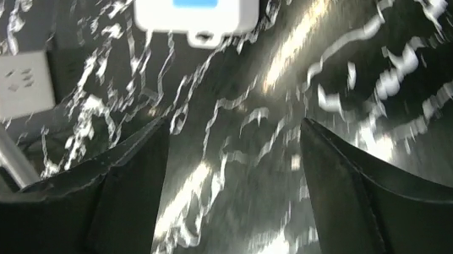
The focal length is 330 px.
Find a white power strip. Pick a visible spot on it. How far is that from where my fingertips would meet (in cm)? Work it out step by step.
Where the fingertips would meet: at (233, 126), depth ≈ 14.9 cm
White power strip: at (8, 87), depth ≈ 30.1 cm
Ahead = object depth − fingertip depth = 30.1 − 14.9 = 15.2 cm
Right of the fingertips ≈ -20.9 cm
Down from the fingertips ≈ -1.5 cm
Straight-line distance = √(ahead² + right² + down²) = √(15.2² + (-20.9)² + (-1.5)²) = 25.9 cm
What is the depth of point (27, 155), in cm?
39.2
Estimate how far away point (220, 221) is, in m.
0.26
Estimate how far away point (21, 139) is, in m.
0.39
